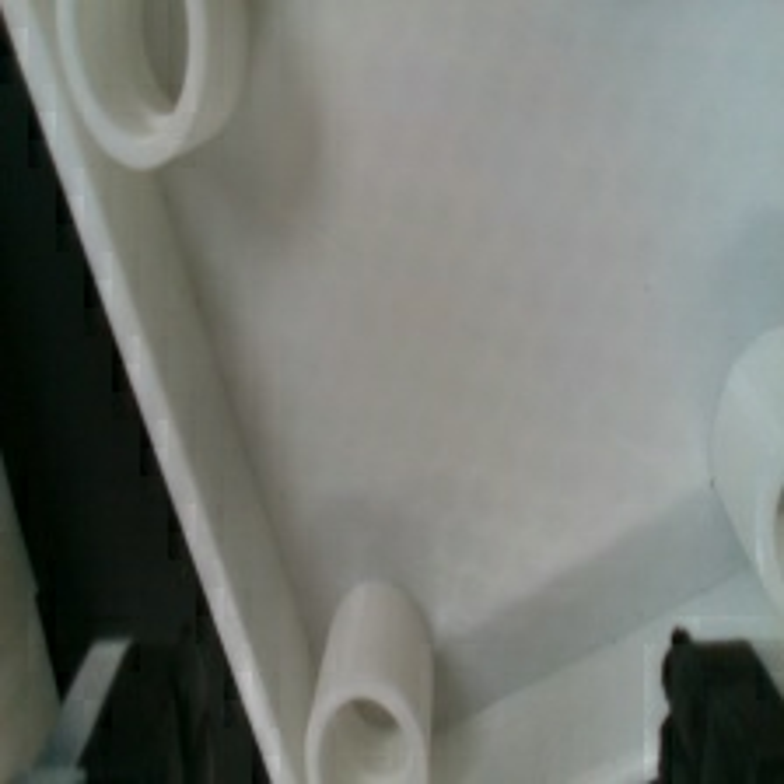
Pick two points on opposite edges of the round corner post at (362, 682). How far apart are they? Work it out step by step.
Actual size ≈ 3.1 cm
Edges: (320, 682), (432, 682)
Size in pixels = 432 - 320 = 112 px
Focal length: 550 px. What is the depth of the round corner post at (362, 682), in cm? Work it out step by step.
Depth = focal length × actual size / size in pixels = 550 × 3.1 / 112 = 15.2 cm
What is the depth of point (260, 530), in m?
0.158
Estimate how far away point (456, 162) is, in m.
0.140
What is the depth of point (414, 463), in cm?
15.6
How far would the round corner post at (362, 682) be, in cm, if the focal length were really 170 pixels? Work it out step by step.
Depth = focal length × actual size / size in pixels = 170 × 3.1 / 112 = 4.7 cm
